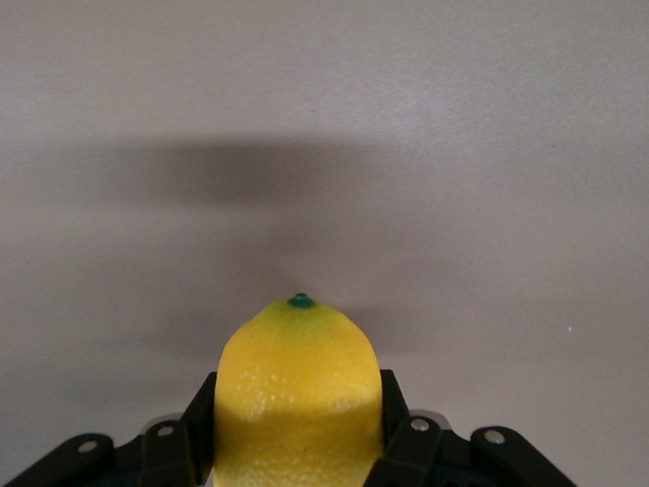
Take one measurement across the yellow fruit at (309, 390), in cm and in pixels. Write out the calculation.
True size ≈ 5.3 cm
Edge pixels: (215, 390), (380, 390)
Size in the image = 380 - 215 = 165 px
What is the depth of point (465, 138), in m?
0.181
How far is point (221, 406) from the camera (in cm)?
12.1
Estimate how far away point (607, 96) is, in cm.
17.6
